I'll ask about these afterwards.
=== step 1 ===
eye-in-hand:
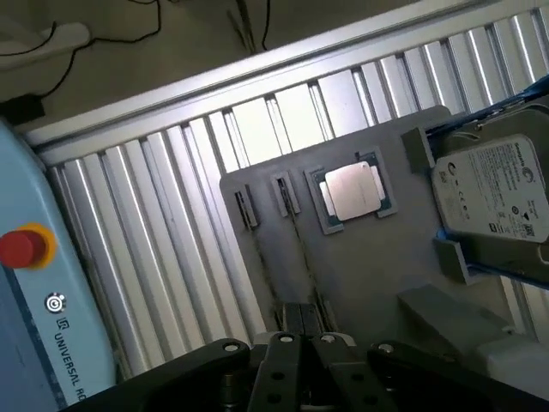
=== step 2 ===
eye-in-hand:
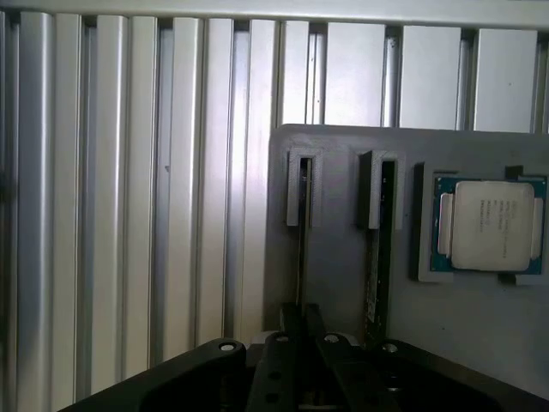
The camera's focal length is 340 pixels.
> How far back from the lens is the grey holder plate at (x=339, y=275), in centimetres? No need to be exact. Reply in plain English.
Estimated at 17 centimeters.
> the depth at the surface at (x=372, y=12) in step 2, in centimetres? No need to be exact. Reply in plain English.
Maybe 18 centimeters.
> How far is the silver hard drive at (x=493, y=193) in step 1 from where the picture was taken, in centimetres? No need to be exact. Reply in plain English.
Approximately 20 centimeters.
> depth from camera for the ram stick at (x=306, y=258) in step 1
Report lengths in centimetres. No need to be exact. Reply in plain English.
I'd say 29 centimeters.
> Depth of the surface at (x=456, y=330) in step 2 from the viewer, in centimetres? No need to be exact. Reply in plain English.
About 17 centimeters.
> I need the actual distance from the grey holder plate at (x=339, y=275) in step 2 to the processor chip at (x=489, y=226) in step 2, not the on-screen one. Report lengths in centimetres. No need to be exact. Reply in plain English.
Around 7 centimeters.
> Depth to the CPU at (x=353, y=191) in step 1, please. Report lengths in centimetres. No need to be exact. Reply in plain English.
Somewhere near 28 centimeters.
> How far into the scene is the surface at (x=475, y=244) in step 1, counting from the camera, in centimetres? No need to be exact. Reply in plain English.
24 centimeters from the camera.
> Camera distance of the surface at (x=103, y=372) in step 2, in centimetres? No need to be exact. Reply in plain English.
18 centimeters.
